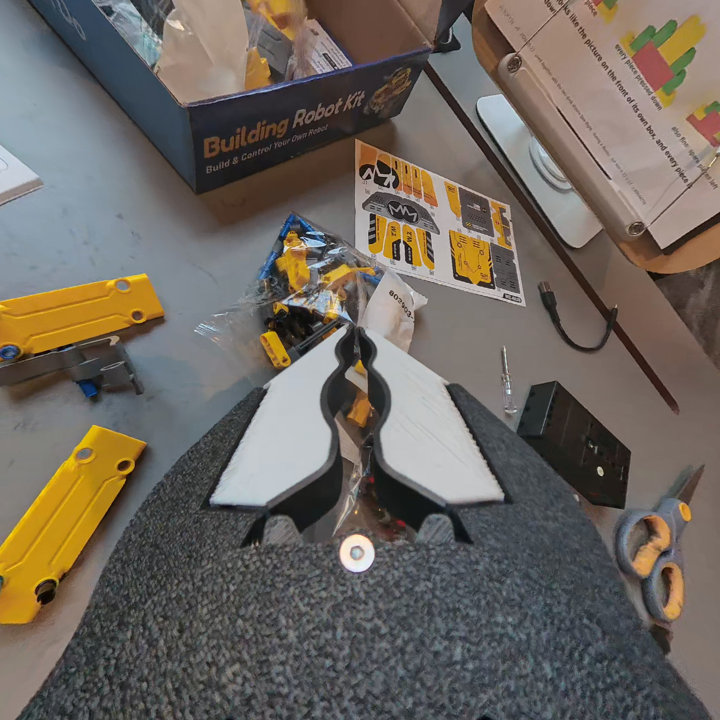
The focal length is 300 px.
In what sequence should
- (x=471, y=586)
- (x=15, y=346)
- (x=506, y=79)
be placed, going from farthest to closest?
(x=506, y=79) > (x=15, y=346) > (x=471, y=586)

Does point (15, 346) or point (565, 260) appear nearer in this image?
point (15, 346)

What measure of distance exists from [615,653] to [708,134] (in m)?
0.42

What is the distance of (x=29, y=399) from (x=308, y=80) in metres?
0.23

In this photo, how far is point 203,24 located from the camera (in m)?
0.14

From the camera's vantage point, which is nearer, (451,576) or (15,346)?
(451,576)

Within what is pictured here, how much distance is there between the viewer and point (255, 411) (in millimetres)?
87

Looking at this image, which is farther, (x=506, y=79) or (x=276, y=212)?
(x=506, y=79)

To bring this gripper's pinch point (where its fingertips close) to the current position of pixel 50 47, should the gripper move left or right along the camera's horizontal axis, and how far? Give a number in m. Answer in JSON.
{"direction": "left", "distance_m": 0.188}

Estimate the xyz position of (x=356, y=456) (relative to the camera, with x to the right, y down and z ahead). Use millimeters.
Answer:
(-2, 60, 188)

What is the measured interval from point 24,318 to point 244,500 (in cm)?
14.7

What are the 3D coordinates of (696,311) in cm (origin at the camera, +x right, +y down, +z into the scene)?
(247.5, -35.9, 221.9)

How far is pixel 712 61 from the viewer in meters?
0.24

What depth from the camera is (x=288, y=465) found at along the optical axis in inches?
2.80

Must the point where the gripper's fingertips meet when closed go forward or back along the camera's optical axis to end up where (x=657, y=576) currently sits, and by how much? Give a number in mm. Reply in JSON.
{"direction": "forward", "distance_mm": 110}

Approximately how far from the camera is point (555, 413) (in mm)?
248

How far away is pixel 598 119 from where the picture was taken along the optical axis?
0.909 feet

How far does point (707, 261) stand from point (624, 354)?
11.5cm

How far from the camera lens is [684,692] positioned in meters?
0.04

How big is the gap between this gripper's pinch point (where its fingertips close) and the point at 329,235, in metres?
0.09

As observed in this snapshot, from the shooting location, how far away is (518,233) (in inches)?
13.37

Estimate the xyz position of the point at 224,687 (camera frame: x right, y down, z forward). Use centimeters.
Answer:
(-1.7, 4.1, 3.8)

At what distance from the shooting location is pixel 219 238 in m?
0.20

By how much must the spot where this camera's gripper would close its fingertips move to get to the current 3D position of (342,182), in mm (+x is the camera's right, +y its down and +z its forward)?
(-14, -135, 101)

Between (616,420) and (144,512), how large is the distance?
1.346 ft

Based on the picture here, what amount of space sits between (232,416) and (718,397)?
658 millimetres

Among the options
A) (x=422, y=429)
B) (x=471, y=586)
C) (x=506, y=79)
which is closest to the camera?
(x=471, y=586)
